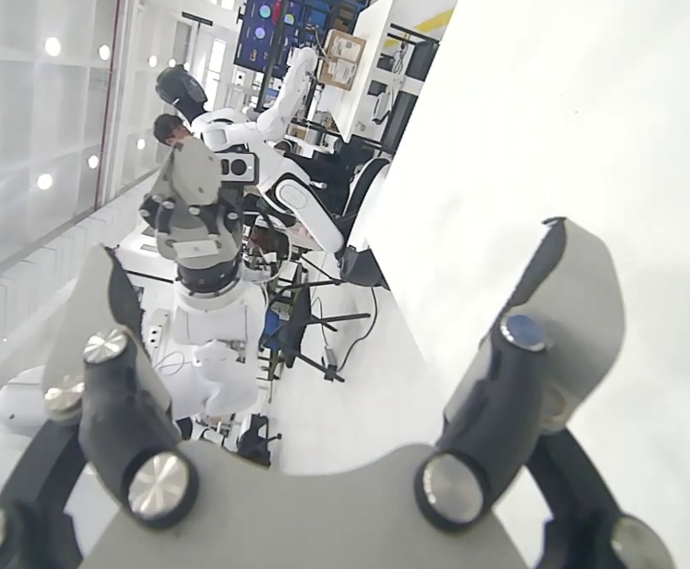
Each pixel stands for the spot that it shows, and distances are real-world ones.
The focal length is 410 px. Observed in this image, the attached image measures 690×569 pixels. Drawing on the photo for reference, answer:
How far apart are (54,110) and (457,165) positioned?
597.0cm

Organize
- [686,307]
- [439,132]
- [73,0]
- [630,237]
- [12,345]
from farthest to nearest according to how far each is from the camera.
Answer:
1. [12,345]
2. [73,0]
3. [439,132]
4. [630,237]
5. [686,307]

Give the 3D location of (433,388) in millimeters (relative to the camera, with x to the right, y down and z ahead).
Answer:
(358, 389, 1643)

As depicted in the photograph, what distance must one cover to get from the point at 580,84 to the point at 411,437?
65.52 inches

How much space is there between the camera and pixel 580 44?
295 millimetres

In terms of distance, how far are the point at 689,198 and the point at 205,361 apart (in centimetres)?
46.0

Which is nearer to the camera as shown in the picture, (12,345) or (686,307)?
(686,307)

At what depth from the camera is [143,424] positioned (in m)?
0.071

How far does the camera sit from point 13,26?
3.532 meters

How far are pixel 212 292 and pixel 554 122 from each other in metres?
0.347

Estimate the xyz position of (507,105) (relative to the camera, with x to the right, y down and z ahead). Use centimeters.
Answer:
(16.7, -18.6, 37.5)

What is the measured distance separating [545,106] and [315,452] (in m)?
3.122

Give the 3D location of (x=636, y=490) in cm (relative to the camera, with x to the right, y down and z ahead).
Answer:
(14.3, 9.8, 21.7)

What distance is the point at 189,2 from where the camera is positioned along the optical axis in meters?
4.938

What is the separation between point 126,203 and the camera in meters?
5.542

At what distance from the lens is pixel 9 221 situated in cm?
431.6

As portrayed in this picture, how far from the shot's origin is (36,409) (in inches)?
19.28

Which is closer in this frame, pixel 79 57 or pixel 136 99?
pixel 79 57

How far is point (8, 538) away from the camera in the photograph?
6.5 cm

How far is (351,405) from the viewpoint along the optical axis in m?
2.553

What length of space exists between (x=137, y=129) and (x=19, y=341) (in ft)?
11.519

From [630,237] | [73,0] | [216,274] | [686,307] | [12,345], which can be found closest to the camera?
[686,307]
